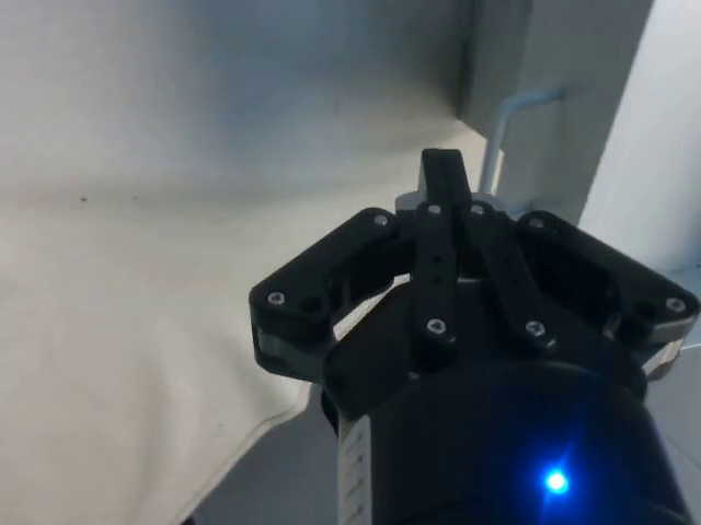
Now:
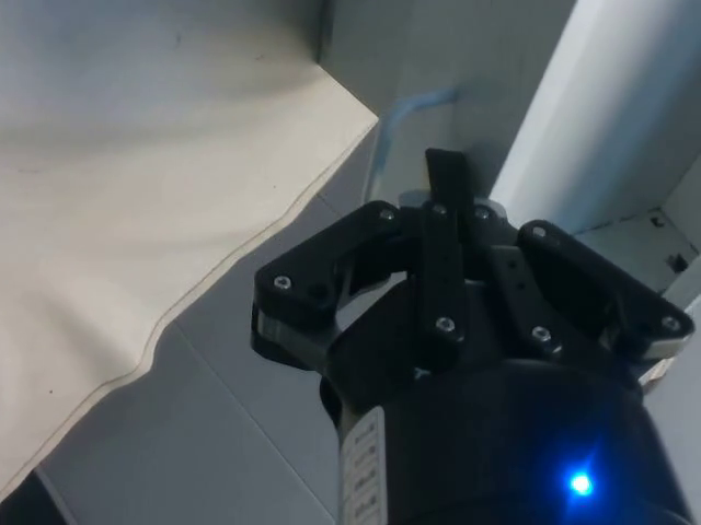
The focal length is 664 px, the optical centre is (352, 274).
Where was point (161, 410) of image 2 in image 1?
[308, 462]
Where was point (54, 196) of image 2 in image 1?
[233, 244]
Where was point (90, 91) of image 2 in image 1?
[265, 152]
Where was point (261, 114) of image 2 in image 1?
[407, 167]
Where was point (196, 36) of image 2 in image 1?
[352, 101]
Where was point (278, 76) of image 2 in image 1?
[423, 132]
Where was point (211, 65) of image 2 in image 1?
[365, 125]
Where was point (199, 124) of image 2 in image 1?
[353, 178]
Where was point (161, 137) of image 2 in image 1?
[321, 191]
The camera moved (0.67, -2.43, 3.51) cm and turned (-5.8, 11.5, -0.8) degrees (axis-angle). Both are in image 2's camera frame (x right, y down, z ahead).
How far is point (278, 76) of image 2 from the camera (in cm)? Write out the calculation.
Match in image 1: (423, 132)
Lens distortion: small
Without the rotation = (423, 132) rotated by (5.8, -11.5, 0.8) degrees = (292, 60)
Disparity in y = 60 − 76 = -16 px
Pixels from centre = 60 − 274 = -214 px
Depth = (focal length × move down − pixels from centre × move ahead) / disparity = (664 × (-2.43) − (-214) × 3.51) / (-16) = (-1613.52 − (-751.14)) / (-16) = -862.38 / (-16) = 53.9 cm
